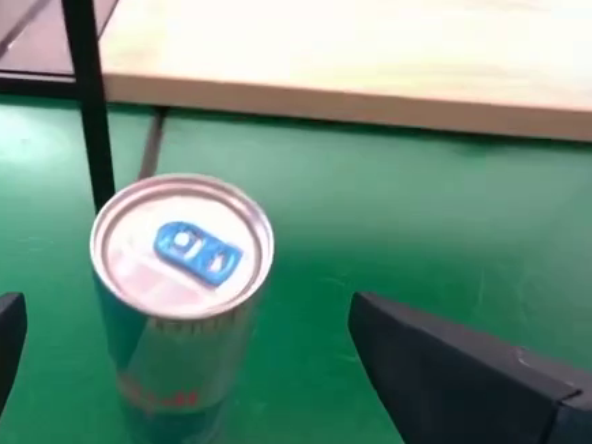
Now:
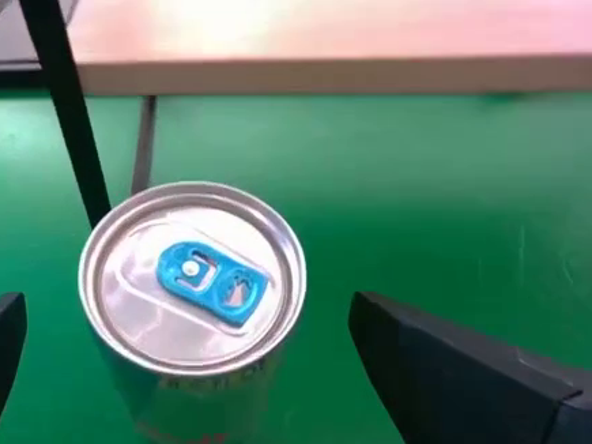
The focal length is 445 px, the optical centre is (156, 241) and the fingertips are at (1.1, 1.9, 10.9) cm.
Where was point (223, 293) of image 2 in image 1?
[206, 261]
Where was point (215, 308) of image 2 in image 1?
[198, 271]
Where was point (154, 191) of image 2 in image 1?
[155, 180]
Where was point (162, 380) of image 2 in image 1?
[150, 321]
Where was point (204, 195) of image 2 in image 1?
[197, 186]
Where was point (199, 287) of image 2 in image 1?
[187, 255]
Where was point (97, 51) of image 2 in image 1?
[121, 65]
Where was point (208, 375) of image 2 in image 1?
[188, 320]
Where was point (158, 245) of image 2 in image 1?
[156, 222]
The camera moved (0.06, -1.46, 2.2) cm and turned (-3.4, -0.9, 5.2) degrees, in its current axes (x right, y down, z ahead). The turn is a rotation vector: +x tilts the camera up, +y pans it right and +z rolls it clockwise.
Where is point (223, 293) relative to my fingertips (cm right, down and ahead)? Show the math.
In image 1: (206, 261)
Lens distortion: small
Without the rotation = (206, 261) rotated by (3.4, 0.9, -5.2) degrees = (213, 230)
Parallax in y = 230 - 293 = -63 px
Pixels from centre = 230 - 241 = -11 px
Depth = (focal length * move down - pixels from centre * move ahead) / parallax = (445 * (-1.46) - (-11) * 2.2) / (-63) = (-649.7 - (-24.2)) / (-63) = -625.5 / (-63) = 9.9 cm
Right of the camera = (x - centre x) * depth / focal length = (223 - 156) * 9.9 / 445 = 1.5 cm
Down from the camera = (y - centre y) * depth / focal length = (293 - 241) * 9.9 / 445 = 1.2 cm
Offset = (right, down, depth) - fingertips = (1.5, 1.2, 9.9) - (1.1, 1.9, 10.9) = (0.4, -0.7, -1.0) cm
Would closing now pinch that exact spot? yes
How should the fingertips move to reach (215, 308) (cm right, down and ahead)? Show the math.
In image 1: (198, 271)
Lens distortion: small
Without the rotation = (198, 271) rotated by (3.4, 0.9, -5.2) degrees = (206, 240)
Parallax in y = 240 - 308 = -68 px
Pixels from centre = 240 - 241 = -1 px
Depth = (focal length * move down - pixels from centre * move ahead) / parallax = (445 * (-1.46) - (-1) * 2.2) / (-68) = (-649.7 - (-2.2)) / (-68) = -647.5 / (-68) = 9.5 cm
Right of the camera = (x - centre x) * depth / focal length = (215 - 156) * 9.5 / 445 = 1.3 cm
Down from the camera = (y - centre y) * depth / focal length = (308 - 241) * 9.5 / 445 = 1.4 cm
Offset = (right, down, depth) - fingertips = (1.3, 1.4, 9.5) - (1.1, 1.9, 10.9) = (0.2, -0.5, -1.4) cm
Would closing now pinch that exact spot? yes
